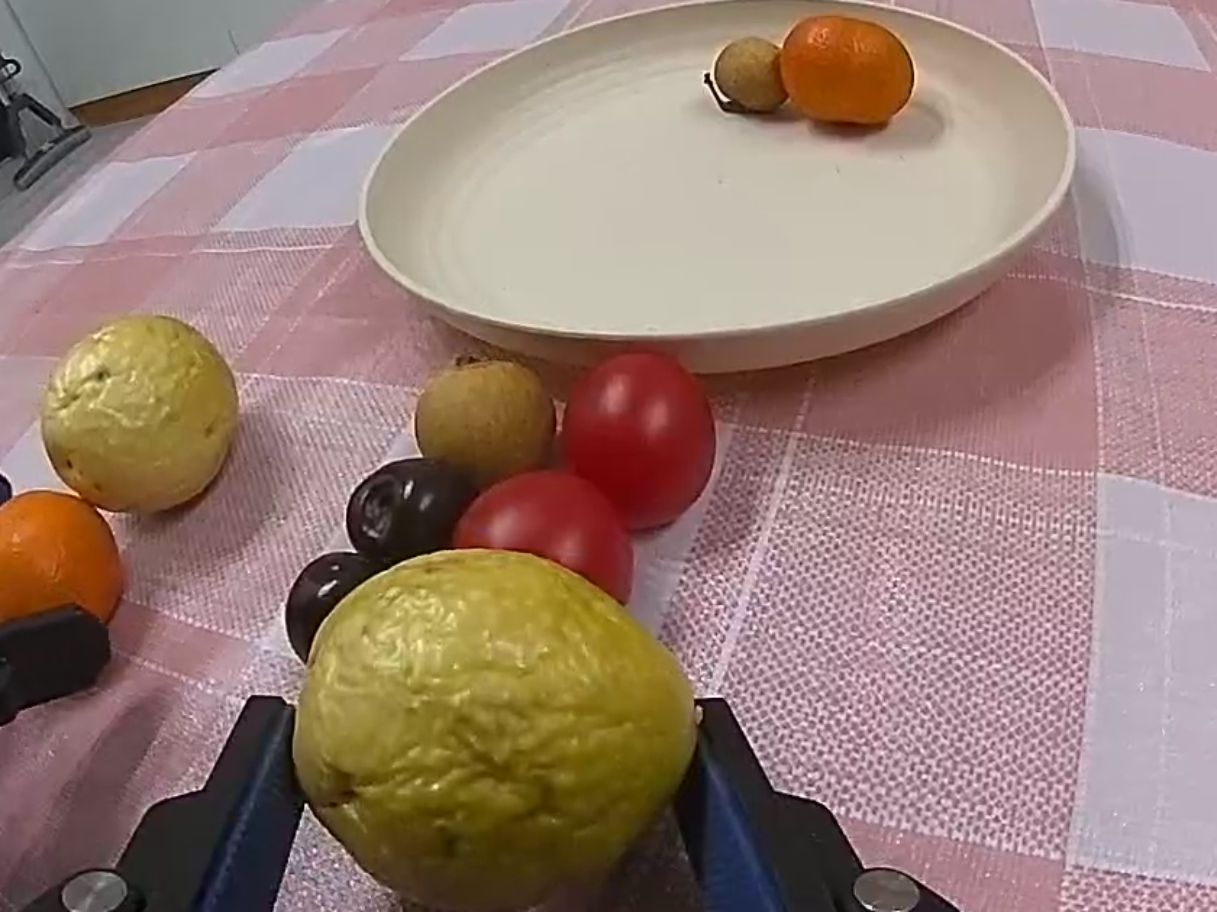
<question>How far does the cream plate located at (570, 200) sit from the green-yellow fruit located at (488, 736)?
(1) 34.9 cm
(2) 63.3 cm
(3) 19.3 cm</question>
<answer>3</answer>
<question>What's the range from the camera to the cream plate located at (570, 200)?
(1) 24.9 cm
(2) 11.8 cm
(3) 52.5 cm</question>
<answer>1</answer>
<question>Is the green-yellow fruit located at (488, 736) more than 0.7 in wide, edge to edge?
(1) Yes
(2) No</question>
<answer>1</answer>
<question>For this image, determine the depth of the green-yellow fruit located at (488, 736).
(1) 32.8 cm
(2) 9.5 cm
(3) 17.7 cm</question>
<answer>2</answer>
